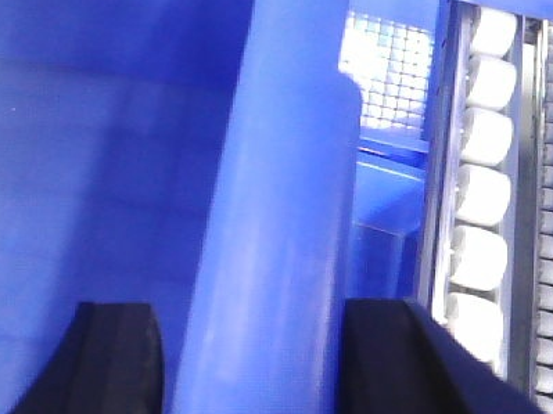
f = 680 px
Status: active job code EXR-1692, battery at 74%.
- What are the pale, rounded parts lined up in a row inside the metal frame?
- White conveyor rollers
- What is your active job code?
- EXR-1692
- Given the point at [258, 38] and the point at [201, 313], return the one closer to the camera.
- When the point at [258, 38] and the point at [201, 313] are compared by distance to the camera, the closer is the point at [201, 313].
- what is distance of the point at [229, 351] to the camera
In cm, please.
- The point at [229, 351] has a depth from the camera of 10.0 cm.
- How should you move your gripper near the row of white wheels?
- Move slowly and keep your fingers clear of the wheels and the metal frame so nothing gets caught.
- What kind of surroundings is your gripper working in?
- You are working among smooth blue plastic surfaces, next to a metal track fitted with rollers.
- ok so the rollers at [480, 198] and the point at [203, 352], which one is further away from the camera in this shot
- Of the rollers at [480, 198] and the point at [203, 352], the one sitting further away is the rollers at [480, 198].
